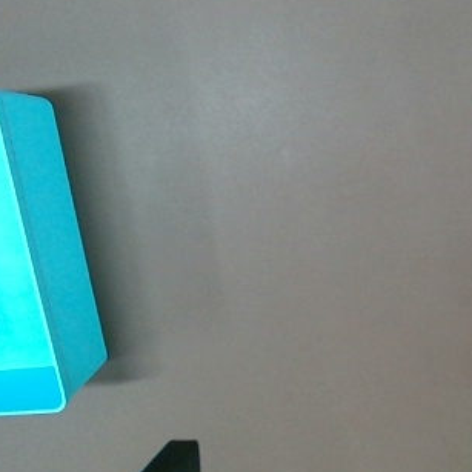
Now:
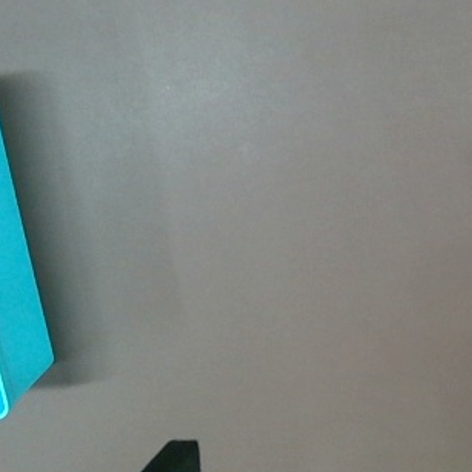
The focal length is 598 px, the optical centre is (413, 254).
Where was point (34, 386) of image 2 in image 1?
[89, 382]
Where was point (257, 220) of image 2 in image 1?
[298, 222]
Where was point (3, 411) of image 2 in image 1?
[61, 404]
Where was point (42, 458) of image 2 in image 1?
[96, 452]
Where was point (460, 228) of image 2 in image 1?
out of view
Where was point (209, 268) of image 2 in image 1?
[253, 269]
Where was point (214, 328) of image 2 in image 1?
[257, 327]
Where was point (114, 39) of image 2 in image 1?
[163, 50]
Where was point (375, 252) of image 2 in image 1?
[413, 253]
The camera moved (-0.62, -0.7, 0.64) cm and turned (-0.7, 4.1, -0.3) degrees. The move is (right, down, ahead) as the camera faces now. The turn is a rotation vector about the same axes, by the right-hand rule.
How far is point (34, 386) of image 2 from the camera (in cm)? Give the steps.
In image 1: (89, 382)
Lens distortion: too large to triangulate
Depth ~ 66.4 cm
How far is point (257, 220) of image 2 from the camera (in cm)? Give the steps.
In image 1: (298, 222)
Lens distortion: small
Corrected for the turn = (298, 222) rotated by (0.7, -4.1, 0.3) degrees = (253, 213)
Shift in y = 213 - 220 = -7 px, too small to triangulate
Depth ~ 62.9 cm
